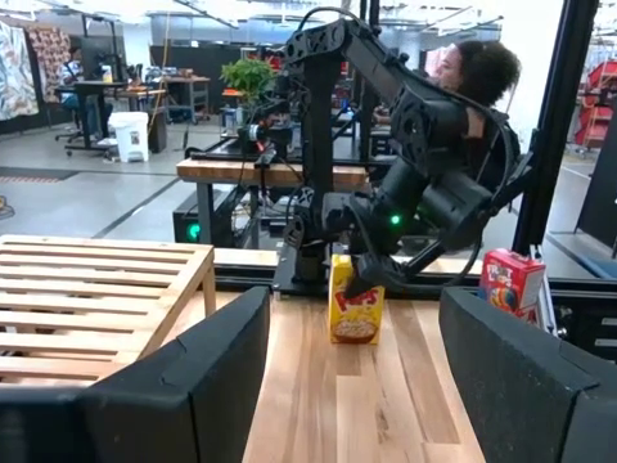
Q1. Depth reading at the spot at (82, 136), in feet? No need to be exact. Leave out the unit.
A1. 17

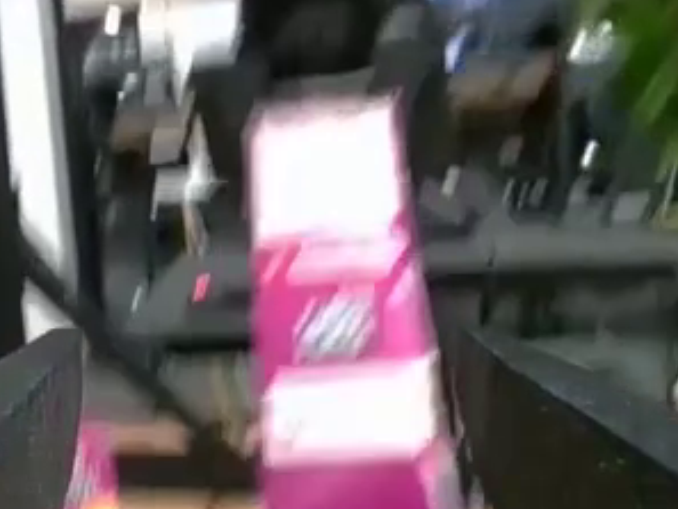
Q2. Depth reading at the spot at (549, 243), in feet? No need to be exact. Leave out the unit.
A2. 4

